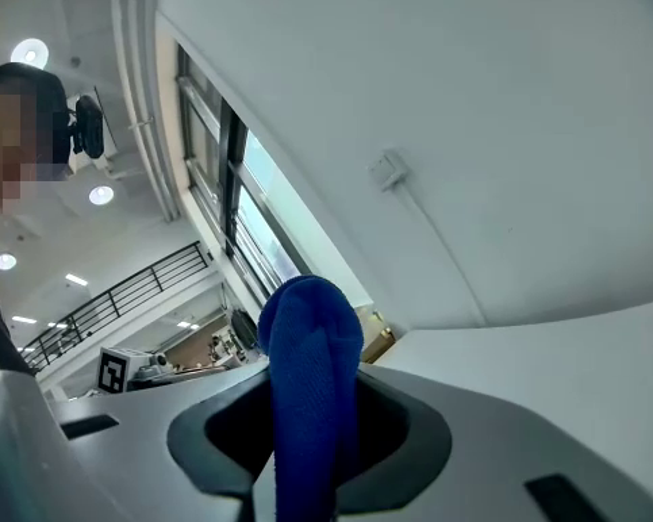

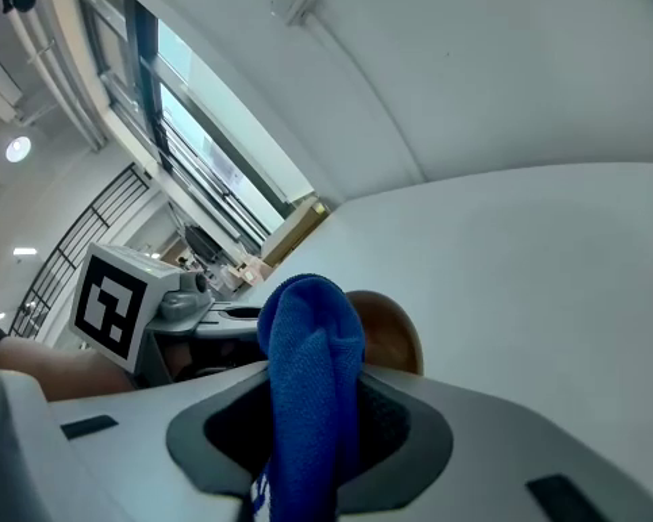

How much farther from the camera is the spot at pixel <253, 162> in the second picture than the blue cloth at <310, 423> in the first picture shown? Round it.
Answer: 54 inches
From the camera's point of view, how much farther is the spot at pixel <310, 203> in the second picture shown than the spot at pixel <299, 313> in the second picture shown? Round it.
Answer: 25 inches
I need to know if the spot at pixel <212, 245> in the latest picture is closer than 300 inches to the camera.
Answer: yep
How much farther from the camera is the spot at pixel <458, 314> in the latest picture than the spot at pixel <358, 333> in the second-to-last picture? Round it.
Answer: 4 inches
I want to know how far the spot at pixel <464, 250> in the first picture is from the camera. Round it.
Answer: 18 inches
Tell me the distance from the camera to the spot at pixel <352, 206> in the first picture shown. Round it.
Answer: 26 inches
